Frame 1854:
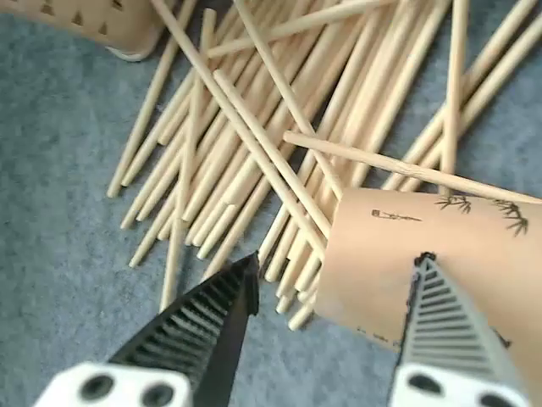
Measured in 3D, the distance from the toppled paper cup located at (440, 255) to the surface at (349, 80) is 8.8 centimetres.
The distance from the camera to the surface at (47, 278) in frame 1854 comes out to 26.9 centimetres.
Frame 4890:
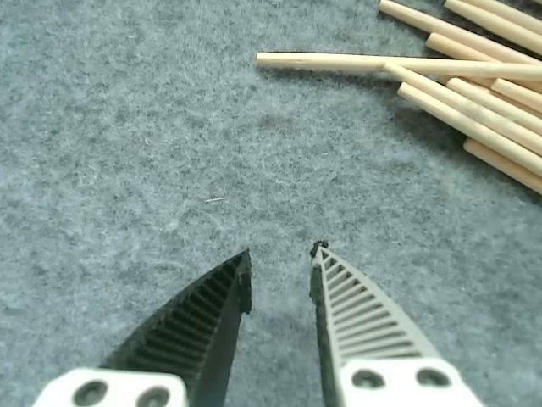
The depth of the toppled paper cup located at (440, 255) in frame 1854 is 13.1 centimetres.
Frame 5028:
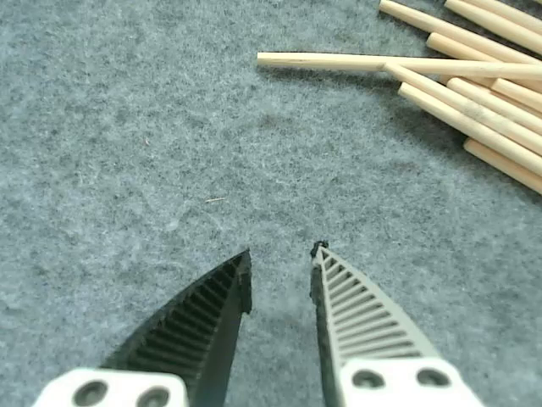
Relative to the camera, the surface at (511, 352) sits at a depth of 13.2 centimetres.
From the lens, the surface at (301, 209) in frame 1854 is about 19.5 centimetres away.
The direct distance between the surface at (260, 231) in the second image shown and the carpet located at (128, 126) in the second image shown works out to 6.8 centimetres.
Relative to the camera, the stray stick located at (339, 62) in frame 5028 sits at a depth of 14.7 centimetres.
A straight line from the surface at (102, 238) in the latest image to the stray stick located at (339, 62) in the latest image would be 11.2 centimetres long.
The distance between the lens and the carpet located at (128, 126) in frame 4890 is 15.3 centimetres.
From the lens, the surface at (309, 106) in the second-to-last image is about 15.1 centimetres away.
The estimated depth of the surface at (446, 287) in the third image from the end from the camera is 10.5 centimetres.
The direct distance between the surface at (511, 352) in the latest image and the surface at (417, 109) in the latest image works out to 9.3 centimetres.
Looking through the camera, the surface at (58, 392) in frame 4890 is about 7.0 centimetres away.
